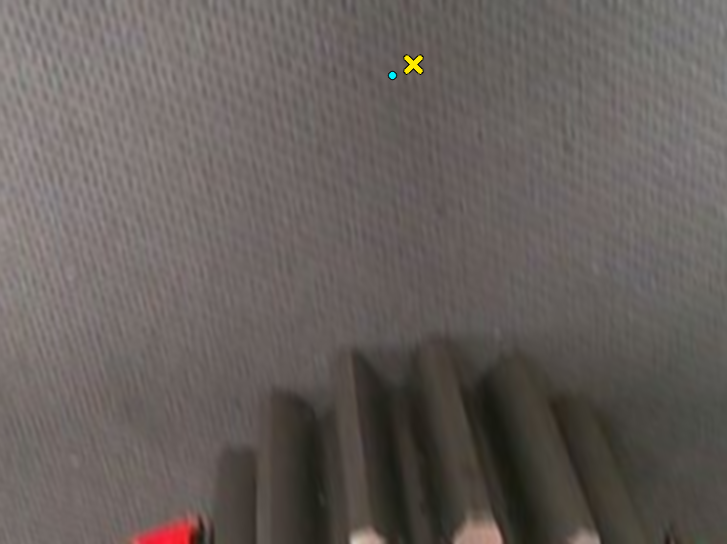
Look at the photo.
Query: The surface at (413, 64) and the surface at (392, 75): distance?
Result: roughly 0.2 centimetres
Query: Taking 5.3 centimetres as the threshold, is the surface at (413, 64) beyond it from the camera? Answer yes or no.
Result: yes
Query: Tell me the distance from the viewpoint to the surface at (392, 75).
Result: roughly 8.5 centimetres
